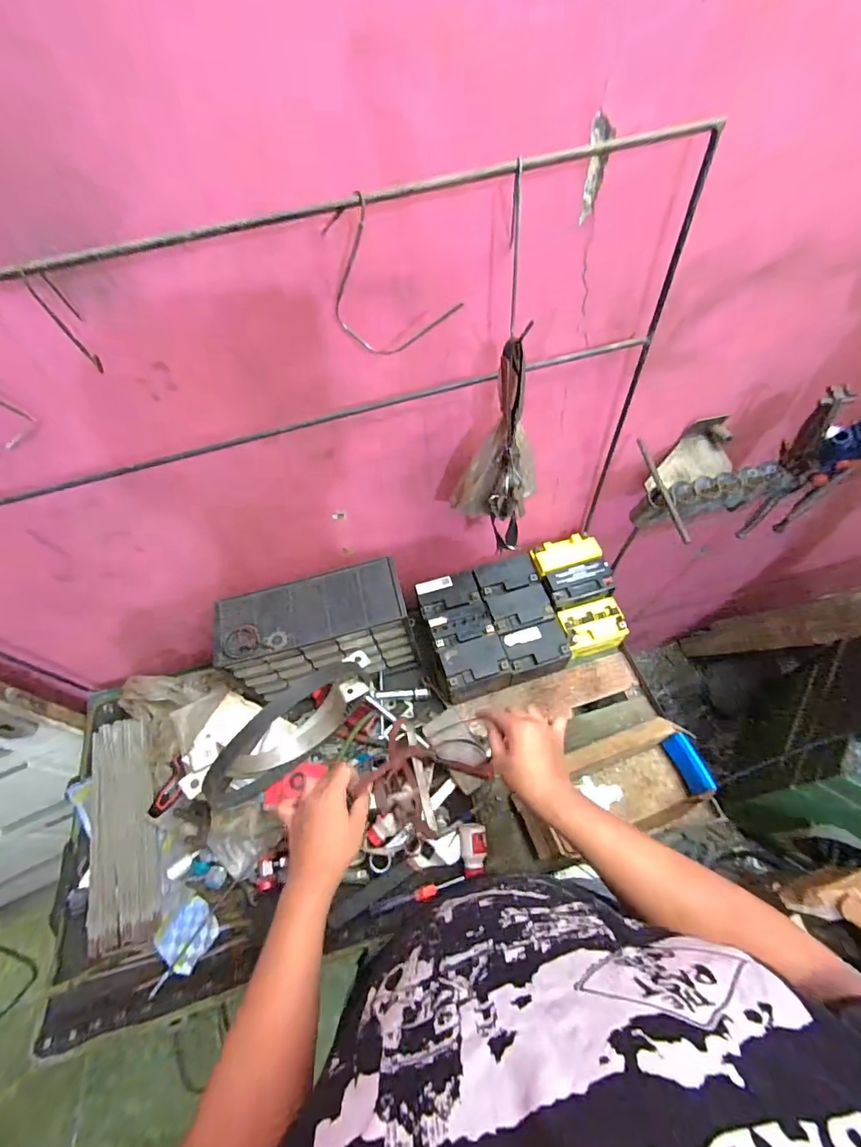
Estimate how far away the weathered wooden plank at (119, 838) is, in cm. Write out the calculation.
Edge pixels: (129, 719), (123, 949)
Real size across the line of sight ≈ 37.1 cm
Size in pixels = √((129 − 123)² + (949 − 719)²) = 230 px
Focal length ≈ 460 px
Distance from the camera = focal length × real size ÷ size in pixels = 460 × 37.1 ÷ 230 = 74.2 cm
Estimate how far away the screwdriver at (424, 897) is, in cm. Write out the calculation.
Edge pixels: (374, 911), (465, 879)
Real size across the line of sight ≈ 14.1 cm
Size in pixels = √((465 − 374)² + (911 − 879)²) = 96 px
Distance from the camera = focal length × real size ÷ size in pixels = 460 × 14.1 ÷ 96 = 67.6 cm
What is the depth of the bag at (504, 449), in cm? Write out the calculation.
Edge pixels: (532, 323), (467, 518)
Real size across the line of sight ≈ 26.3 cm
Size in pixels = √((532 − 467)² + (518 − 323)²) = 206 px
Distance from the camera = focal length × real size ÷ size in pixels = 460 × 26.3 ÷ 206 = 58.7 cm
